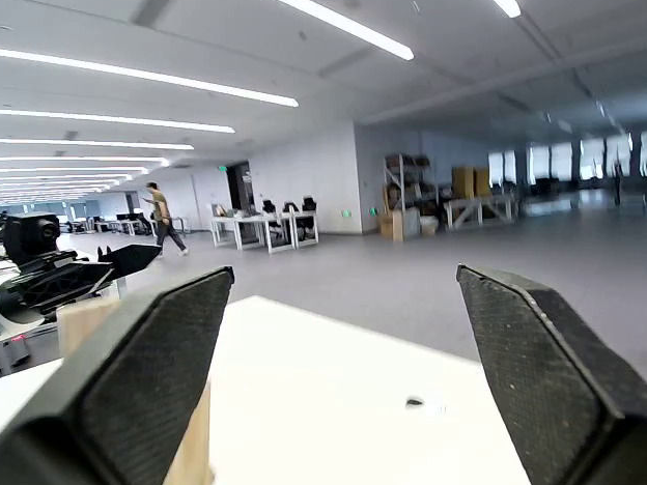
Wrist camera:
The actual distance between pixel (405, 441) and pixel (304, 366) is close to 0.24 m.
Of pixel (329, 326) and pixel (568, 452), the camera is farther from pixel (329, 326).
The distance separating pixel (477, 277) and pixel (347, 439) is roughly 0.38 m.
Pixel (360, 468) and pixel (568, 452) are 0.36 m apart.
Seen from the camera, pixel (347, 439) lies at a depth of 0.38 m.
